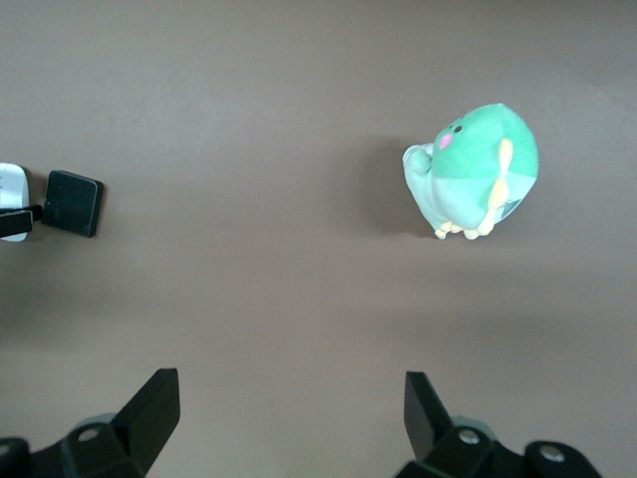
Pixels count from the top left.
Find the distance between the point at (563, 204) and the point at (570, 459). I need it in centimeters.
54.4 centimeters

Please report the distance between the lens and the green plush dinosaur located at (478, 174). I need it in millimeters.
372 millimeters

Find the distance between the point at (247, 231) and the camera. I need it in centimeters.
56.4 centimeters

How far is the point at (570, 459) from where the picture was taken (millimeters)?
93 millimeters

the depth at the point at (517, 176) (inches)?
14.4 inches

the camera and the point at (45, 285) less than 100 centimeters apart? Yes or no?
yes

